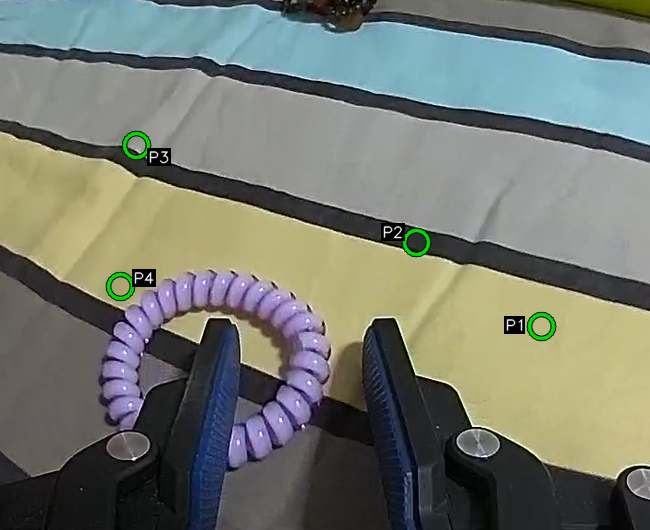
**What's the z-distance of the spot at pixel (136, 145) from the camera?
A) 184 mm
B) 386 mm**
A

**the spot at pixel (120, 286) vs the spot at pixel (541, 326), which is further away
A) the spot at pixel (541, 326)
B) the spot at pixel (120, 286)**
B

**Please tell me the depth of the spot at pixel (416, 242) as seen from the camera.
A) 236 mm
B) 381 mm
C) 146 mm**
C

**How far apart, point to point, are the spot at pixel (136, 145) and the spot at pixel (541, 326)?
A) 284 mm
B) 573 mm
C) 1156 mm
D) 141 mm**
D

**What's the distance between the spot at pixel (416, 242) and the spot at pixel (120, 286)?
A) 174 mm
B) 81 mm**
B

